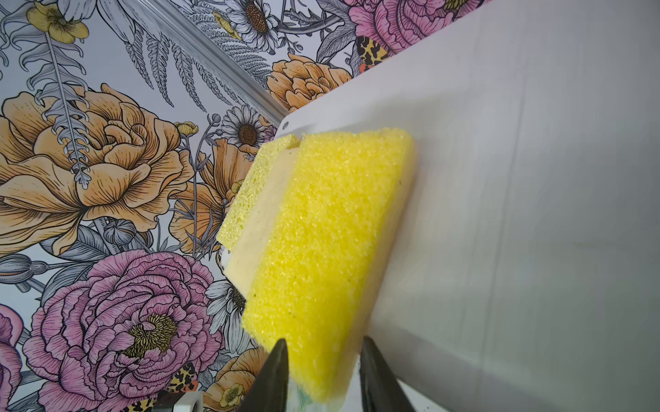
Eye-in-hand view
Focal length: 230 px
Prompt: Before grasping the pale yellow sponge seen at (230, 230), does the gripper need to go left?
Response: Yes

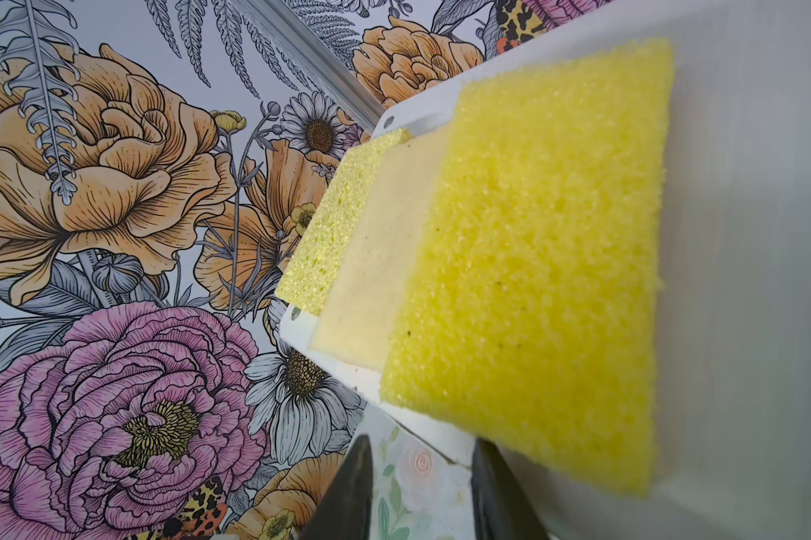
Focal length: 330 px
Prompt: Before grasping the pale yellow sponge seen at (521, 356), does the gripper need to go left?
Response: No

